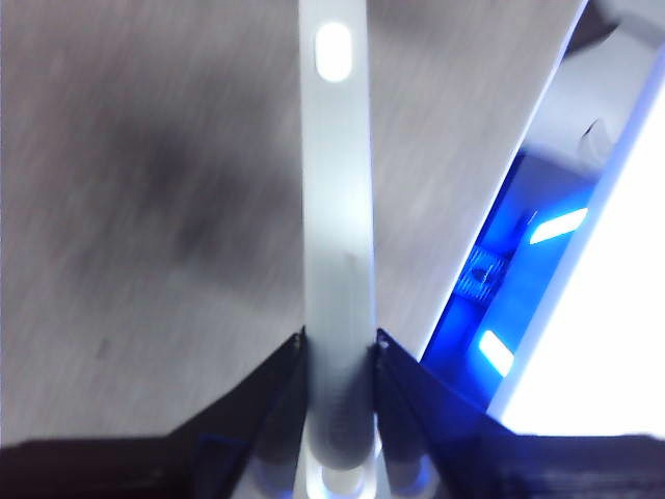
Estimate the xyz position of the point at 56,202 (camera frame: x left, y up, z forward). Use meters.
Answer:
(0.150, 0.025, 0.250)

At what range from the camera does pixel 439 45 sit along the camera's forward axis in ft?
0.799

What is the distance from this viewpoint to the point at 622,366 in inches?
9.53

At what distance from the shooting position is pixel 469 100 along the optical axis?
0.797ft

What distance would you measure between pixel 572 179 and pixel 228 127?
743mm

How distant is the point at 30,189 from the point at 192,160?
88 mm

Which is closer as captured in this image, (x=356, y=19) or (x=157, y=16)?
(x=356, y=19)

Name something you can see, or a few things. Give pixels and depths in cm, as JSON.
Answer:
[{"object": "pale handle", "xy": [335, 208], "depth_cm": 11.4}]

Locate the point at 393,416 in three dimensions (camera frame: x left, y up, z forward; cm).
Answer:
(-1.1, -3.5, 10.1)

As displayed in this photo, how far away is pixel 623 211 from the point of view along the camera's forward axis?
242mm

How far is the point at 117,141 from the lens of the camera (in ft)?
0.817

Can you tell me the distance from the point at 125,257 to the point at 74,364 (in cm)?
6.3

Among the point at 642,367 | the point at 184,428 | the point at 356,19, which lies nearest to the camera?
the point at 184,428

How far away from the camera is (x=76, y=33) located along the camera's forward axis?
0.822ft

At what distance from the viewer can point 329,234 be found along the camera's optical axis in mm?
114

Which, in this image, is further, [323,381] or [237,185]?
[237,185]

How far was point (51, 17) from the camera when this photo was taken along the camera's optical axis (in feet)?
0.825

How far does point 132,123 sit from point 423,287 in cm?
17.5
